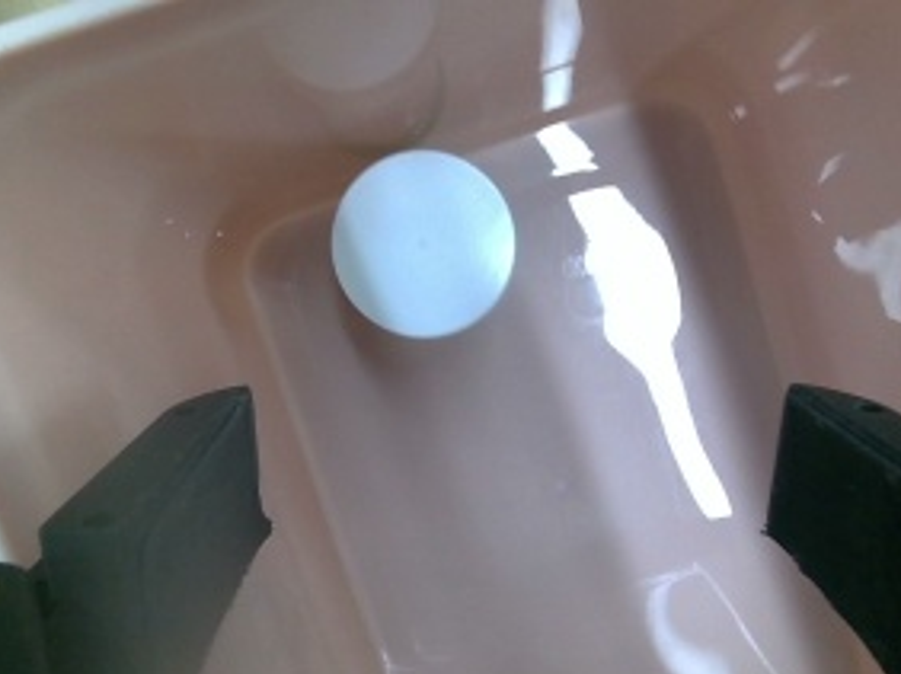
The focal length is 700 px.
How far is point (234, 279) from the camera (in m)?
0.208
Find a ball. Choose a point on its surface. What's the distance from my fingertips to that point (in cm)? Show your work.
Where the fingertips would meet: at (507, 423), depth ≈ 11.2 cm
Ball: at (420, 241), depth ≈ 15.1 cm
Forward = object depth - fingertip depth = 15.1 - 11.2 = 3.9 cm
Right of the fingertips ≈ -1.6 cm
Down from the fingertips ≈ -3.7 cm
Straight-line distance = √(forward² + right² + down²) = √(3.9² + (-1.6)² + (-3.7)²) = 5.6 cm
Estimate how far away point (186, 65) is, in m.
0.098
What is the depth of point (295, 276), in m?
0.206
